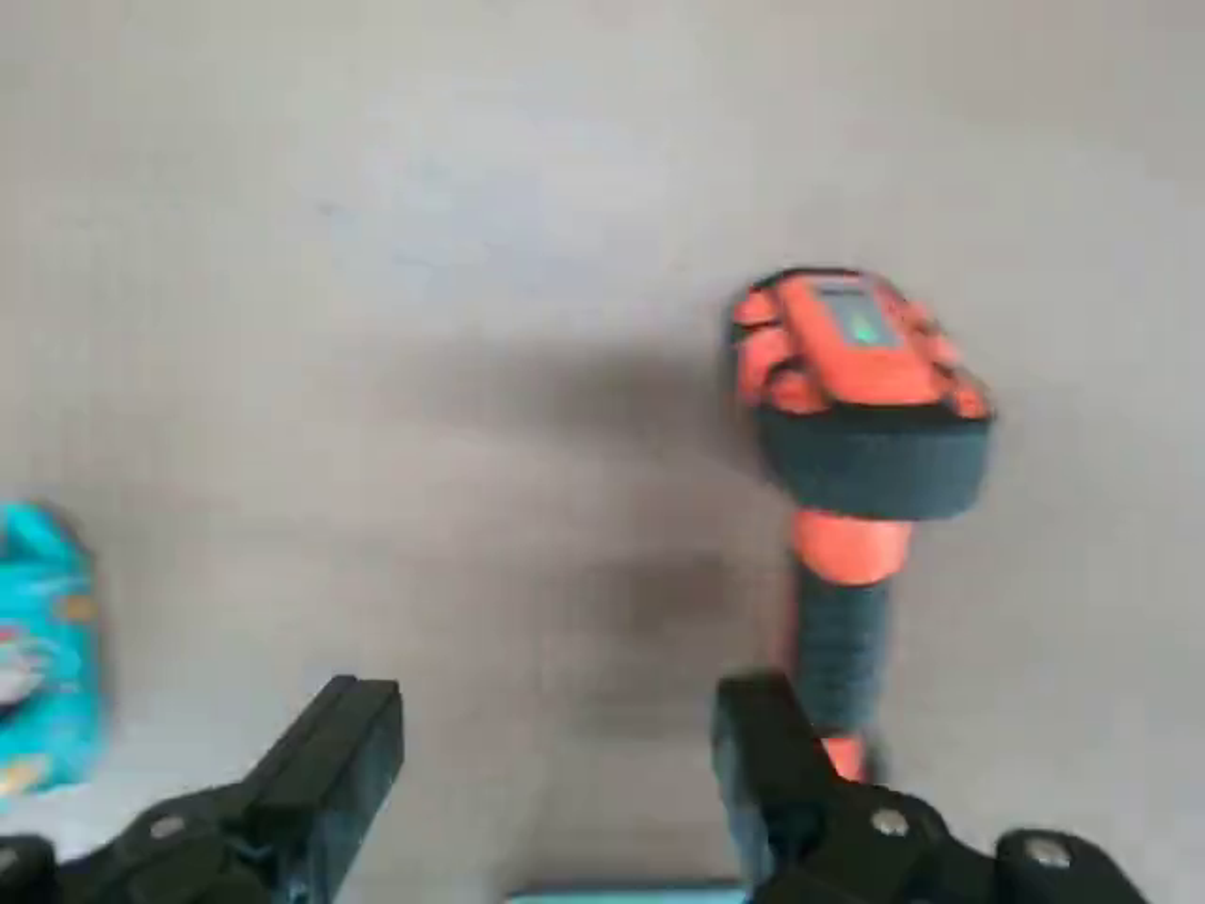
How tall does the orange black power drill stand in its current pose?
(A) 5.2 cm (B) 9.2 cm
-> B
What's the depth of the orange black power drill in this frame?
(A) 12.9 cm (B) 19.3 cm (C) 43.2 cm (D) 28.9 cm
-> B
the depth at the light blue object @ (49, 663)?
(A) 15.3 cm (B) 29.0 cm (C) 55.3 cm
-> B
